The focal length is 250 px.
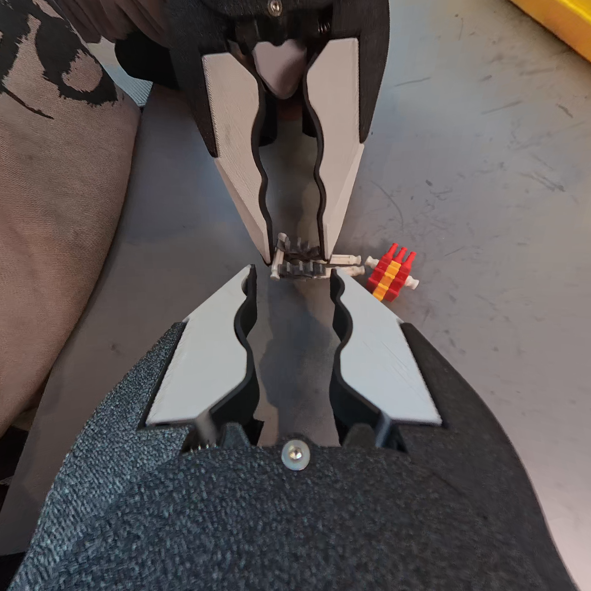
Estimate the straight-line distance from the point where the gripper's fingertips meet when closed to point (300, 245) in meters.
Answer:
0.018

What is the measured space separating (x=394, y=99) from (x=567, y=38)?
12.2 centimetres

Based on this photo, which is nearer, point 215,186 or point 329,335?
point 329,335

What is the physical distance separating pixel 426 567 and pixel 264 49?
0.194 meters

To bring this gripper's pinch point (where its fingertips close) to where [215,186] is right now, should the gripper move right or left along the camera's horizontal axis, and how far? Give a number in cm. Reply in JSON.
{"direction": "left", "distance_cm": 6.8}

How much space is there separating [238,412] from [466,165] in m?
0.214

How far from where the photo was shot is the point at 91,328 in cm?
19.6

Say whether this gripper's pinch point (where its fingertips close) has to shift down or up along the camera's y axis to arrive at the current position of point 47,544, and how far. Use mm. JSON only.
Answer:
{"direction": "down", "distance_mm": 58}

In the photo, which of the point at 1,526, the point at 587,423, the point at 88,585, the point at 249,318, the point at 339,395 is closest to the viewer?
the point at 88,585

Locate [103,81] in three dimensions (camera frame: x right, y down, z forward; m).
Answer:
(-0.160, -0.179, 0.207)

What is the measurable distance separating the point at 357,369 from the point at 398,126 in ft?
0.666

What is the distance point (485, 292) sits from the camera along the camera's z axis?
0.509ft

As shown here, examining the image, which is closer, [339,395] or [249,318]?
[339,395]

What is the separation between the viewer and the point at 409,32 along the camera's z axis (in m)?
0.211

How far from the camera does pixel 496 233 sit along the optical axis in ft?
0.532

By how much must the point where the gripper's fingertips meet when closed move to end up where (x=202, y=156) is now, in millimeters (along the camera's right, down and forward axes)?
(-82, -108, 65)

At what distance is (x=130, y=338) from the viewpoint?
0.619ft

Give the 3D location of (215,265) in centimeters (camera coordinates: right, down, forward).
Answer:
(-6.1, -2.3, 19.1)

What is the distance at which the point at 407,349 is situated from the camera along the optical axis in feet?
0.270

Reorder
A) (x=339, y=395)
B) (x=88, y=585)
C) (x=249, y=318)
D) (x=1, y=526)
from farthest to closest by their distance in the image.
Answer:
(x=1, y=526) > (x=249, y=318) > (x=339, y=395) > (x=88, y=585)

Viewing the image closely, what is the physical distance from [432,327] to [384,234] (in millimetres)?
70

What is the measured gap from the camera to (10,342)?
0.176 meters

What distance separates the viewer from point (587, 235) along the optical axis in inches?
6.01

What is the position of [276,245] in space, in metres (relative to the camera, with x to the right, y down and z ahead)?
(-0.012, -0.032, 0.157)

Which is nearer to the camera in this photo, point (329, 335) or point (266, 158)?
point (329, 335)

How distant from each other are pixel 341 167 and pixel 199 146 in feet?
0.513

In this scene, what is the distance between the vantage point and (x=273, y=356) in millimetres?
168
